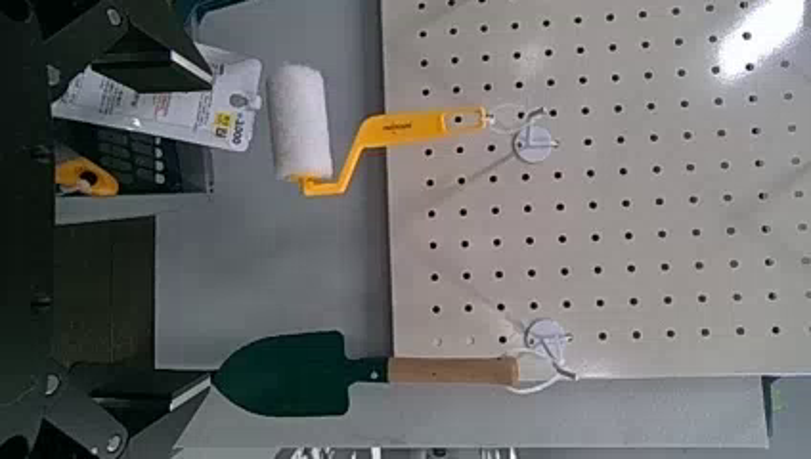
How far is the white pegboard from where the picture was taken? 0.364 m
